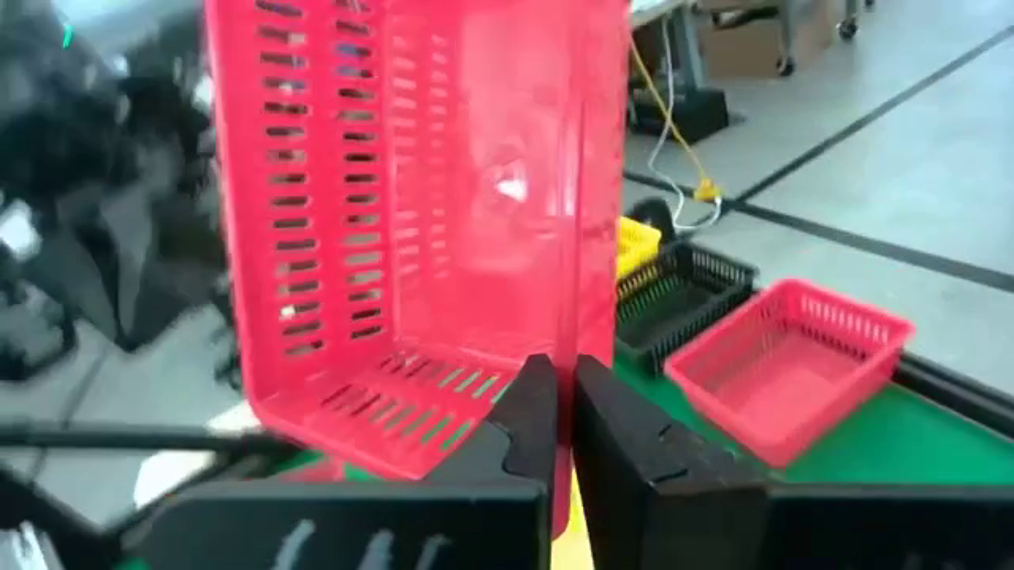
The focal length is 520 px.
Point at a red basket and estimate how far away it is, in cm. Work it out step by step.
Location: (794, 358)
Endpoints: (714, 422), (858, 304)
Size in the image = √((858 - 714)² + (422 - 304)²) = 186 px
Real size ≈ 14.4 cm
Distance from the camera = focal length × real size / size in the image = 520 × 14.4 / 186 = 40.3 cm
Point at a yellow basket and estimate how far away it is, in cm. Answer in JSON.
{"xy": [639, 236], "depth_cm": 59.5}
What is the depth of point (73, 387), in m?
3.098
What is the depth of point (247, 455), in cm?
57.2
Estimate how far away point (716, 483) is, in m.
0.057
